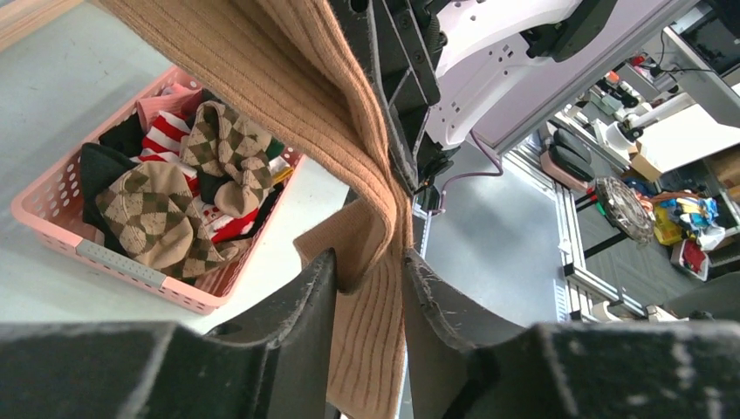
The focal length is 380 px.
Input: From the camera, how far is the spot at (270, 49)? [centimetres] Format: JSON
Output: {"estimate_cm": 11.1}
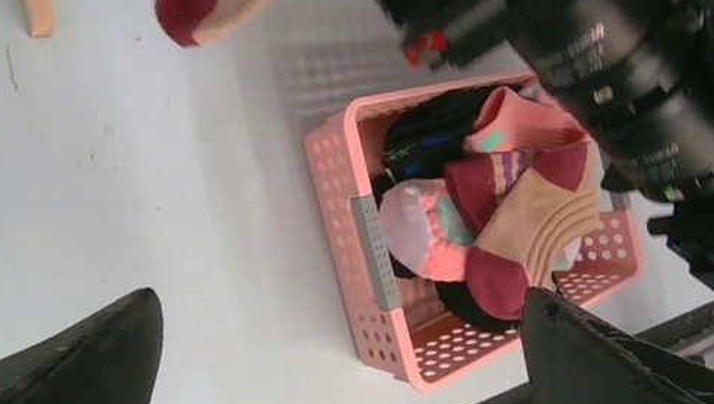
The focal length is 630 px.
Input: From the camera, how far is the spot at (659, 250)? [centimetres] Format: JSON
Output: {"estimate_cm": 76.1}
